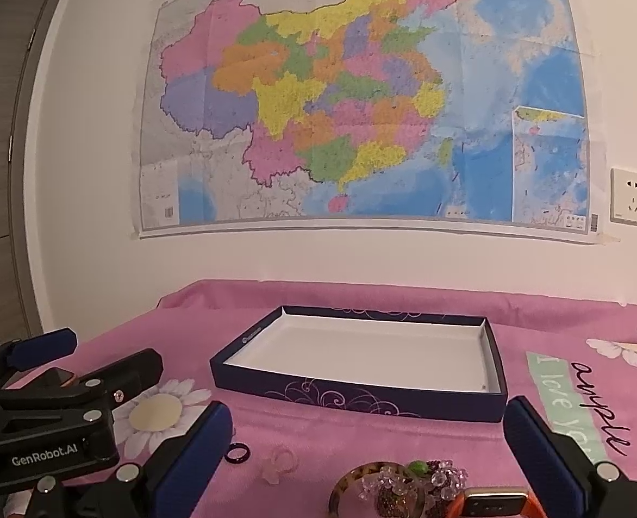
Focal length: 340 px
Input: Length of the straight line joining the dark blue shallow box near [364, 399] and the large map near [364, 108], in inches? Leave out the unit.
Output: 17.1
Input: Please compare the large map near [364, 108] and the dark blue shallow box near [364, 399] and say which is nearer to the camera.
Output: dark blue shallow box
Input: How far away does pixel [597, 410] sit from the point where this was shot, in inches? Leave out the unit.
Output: 8.2
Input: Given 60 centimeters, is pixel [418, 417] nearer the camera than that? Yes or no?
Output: Yes.
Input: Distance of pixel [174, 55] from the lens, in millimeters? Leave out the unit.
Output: 623
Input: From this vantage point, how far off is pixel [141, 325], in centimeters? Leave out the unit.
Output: 53.6
